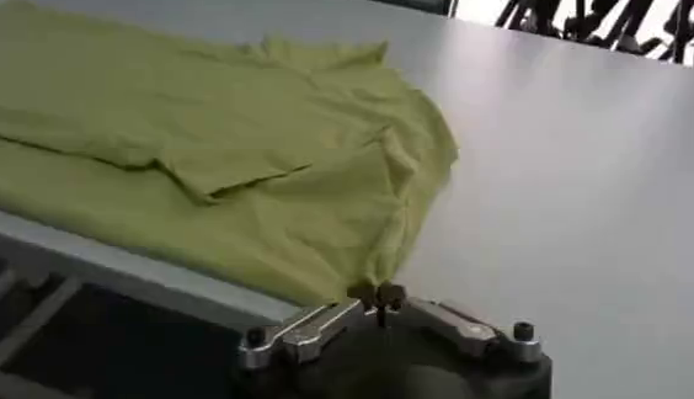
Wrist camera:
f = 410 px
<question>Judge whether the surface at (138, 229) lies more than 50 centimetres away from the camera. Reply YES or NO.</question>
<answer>NO.</answer>
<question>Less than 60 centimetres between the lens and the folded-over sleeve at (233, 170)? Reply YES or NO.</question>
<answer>YES.</answer>
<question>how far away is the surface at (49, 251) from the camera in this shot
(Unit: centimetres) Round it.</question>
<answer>26 centimetres.</answer>
